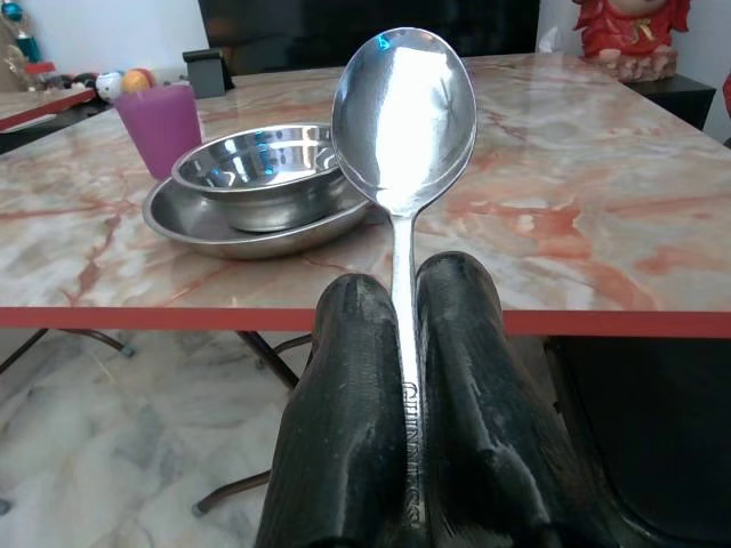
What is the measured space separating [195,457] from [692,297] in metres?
1.049

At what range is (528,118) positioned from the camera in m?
0.544

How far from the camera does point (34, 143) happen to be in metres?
0.699

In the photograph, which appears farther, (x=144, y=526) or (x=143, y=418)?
(x=143, y=418)

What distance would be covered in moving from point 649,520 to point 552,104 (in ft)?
1.598

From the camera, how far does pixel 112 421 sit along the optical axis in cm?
114.3

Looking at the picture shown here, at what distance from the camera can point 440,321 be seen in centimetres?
7.9

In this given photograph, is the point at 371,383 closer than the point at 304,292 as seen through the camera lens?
Yes

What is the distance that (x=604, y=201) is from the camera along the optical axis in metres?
0.349

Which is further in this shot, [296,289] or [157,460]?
[157,460]

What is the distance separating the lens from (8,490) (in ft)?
3.284

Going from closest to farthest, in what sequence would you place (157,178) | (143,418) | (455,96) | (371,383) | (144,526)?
1. (371,383)
2. (455,96)
3. (157,178)
4. (144,526)
5. (143,418)

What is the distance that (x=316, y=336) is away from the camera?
0.284 feet

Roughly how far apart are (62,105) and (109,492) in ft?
2.790

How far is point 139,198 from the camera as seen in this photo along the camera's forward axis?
444mm

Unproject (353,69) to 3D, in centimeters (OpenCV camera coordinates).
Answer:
(-0.5, -5.9, 13.5)

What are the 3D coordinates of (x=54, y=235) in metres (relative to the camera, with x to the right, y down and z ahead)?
(-0.274, -0.028, 0.395)

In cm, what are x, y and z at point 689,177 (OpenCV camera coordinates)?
(25.9, -7.4, 37.0)

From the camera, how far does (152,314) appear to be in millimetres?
290

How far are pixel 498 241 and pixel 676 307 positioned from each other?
0.364 ft

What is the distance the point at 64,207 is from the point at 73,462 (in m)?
0.875

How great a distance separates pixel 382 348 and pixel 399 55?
0.093m

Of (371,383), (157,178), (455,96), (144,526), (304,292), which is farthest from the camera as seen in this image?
(144,526)
